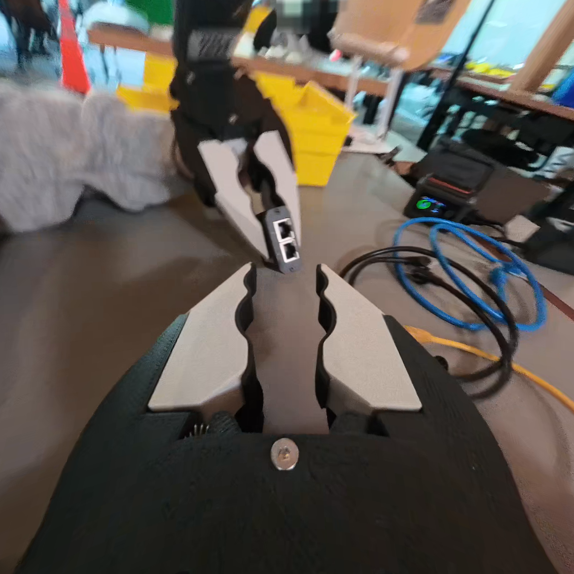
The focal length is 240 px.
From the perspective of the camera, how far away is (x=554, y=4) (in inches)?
106.92

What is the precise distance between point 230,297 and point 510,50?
5185 mm

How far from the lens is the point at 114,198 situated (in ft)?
0.86

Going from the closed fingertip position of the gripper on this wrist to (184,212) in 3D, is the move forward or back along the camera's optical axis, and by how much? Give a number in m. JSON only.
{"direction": "forward", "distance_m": 0.142}

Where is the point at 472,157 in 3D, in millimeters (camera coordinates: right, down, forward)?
(258, -180, 334)

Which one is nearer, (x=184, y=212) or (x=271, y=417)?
(x=271, y=417)

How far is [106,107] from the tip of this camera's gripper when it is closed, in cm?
23.5

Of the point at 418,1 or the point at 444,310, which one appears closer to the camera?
the point at 444,310

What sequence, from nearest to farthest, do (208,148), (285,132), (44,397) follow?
1. (44,397)
2. (208,148)
3. (285,132)

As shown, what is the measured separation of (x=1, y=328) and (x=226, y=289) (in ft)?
0.61

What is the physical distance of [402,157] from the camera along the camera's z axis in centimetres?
57.3

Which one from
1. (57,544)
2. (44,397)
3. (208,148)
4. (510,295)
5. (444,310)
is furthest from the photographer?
(510,295)

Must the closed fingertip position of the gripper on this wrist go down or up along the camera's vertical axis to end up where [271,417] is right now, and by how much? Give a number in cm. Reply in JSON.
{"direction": "down", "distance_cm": 9.9}

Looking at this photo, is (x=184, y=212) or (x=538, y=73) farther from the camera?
(x=538, y=73)

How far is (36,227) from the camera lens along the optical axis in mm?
239

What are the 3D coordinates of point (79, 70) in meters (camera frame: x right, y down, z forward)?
(-2.050, -2.142, 2.382)

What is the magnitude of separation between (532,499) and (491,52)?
5316 millimetres

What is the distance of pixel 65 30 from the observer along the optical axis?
7.334 ft

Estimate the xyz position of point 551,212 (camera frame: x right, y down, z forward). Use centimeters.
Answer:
(157.1, -44.4, 142.9)

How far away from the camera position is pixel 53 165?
222 millimetres

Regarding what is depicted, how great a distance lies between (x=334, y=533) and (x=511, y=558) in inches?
1.09

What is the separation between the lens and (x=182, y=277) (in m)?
0.23

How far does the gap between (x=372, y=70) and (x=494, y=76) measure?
4.765 feet

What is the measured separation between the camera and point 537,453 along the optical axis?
6.48 inches

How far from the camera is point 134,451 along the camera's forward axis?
0.05 m

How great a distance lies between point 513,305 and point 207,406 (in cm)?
34.2

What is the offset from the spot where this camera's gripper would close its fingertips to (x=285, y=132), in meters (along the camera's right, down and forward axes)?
(-0.001, -0.122, 0.057)
